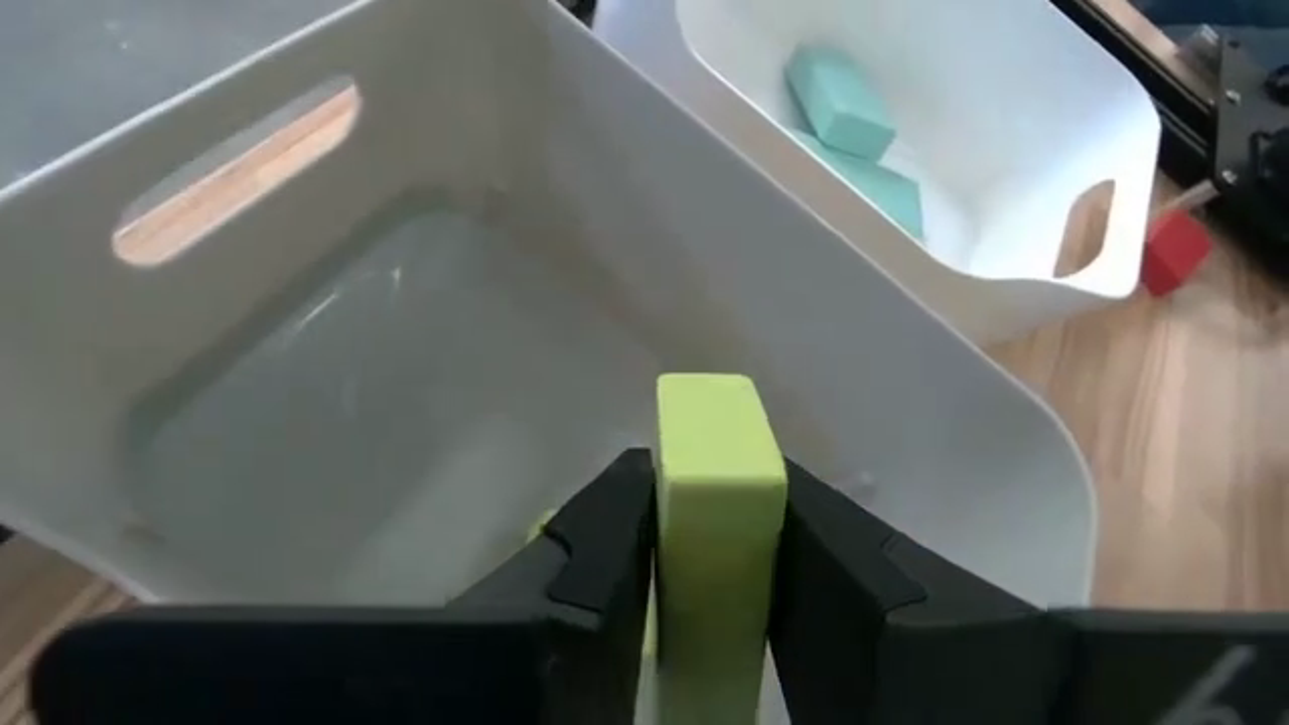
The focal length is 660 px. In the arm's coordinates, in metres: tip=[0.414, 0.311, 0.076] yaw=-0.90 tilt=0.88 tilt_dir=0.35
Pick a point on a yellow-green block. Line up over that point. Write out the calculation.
Yellow-green block: at (720, 506)
Spot straight below the gripper: (709, 482)
Error right in the image ≈ -0.012 m
Error up in the image ≈ -0.011 m
Image right, in the arm's axes = (cos(yaw), sin(yaw)) = (cos(-0.90), sin(-0.90)) = (0.622, -0.783)
Image up, in the arm's axes = (-sin(yaw), cos(yaw)) = (0.783, 0.622)
Move = error right × image right + error up × image up = -0.012 × (0.622, -0.783) + (-0.011) × (0.783, 0.622) = (-0.016, 0.003) m
Goal = tip + move = (0.414, 0.311) + (-0.016, 0.003) = (0.398, 0.314) m
Distance to move = √((-0.016)² + 0.003²) = 0.016 m
Already lined up (within 0.02 m)? 0.016 < 0.02, so yes
